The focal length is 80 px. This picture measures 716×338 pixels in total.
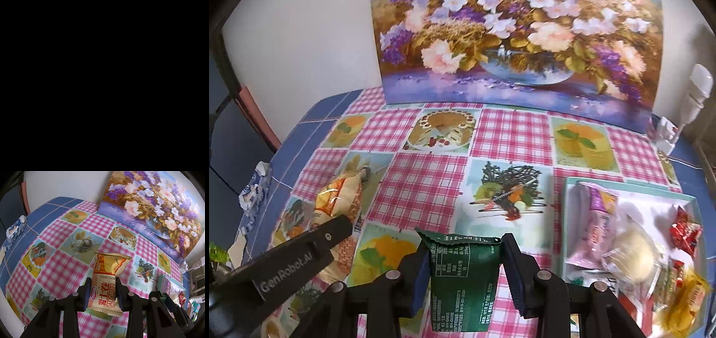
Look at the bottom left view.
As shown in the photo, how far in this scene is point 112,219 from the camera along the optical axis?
352mm

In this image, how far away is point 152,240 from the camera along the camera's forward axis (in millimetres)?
338

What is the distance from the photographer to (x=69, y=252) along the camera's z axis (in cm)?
23.3

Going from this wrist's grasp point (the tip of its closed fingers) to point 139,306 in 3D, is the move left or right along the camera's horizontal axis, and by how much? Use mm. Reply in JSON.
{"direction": "right", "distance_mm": 34}

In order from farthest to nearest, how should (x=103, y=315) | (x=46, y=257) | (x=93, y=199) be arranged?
1. (x=93, y=199)
2. (x=46, y=257)
3. (x=103, y=315)

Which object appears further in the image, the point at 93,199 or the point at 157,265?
the point at 93,199

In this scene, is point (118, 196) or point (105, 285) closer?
point (105, 285)

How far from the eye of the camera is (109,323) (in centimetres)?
16.2

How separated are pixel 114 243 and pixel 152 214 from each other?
0.235 meters

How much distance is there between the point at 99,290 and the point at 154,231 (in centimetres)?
37.7

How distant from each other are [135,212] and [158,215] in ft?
0.366

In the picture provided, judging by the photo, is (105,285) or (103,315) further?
(103,315)

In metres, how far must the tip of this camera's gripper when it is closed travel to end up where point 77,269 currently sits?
0.109

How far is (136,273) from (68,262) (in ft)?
0.715

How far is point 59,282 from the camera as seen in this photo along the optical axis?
0.187 meters

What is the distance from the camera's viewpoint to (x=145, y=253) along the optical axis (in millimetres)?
295

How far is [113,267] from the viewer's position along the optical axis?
10.6 centimetres

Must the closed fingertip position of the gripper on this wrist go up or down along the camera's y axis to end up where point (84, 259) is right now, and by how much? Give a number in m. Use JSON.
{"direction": "up", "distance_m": 0.035}

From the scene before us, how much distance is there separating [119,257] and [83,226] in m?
0.243

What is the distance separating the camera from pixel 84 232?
10.98 inches

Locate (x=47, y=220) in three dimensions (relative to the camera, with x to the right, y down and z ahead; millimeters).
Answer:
(-268, -187, 278)

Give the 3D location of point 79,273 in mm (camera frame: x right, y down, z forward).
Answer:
(-65, 39, 211)

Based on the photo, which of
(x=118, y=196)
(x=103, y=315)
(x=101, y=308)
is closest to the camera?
(x=101, y=308)

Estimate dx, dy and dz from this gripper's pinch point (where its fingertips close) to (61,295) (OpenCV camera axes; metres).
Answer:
(-0.109, 0.062, 0.041)

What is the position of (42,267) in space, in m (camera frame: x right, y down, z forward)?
(-0.183, 0.026, 0.191)

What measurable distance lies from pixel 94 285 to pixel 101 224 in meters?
0.290

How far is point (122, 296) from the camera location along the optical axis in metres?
0.073
